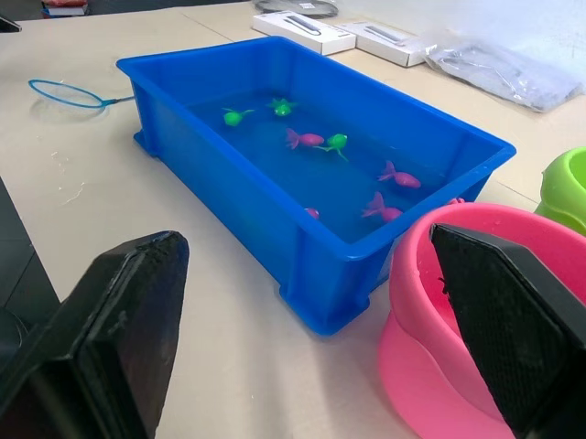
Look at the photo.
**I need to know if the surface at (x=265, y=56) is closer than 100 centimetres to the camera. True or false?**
True

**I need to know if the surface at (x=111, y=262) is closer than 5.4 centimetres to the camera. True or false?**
False

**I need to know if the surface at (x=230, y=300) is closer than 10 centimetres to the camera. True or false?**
False

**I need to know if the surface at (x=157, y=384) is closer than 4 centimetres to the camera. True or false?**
False

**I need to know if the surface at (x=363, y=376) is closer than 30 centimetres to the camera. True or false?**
True

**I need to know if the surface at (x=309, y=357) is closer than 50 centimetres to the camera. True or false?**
True

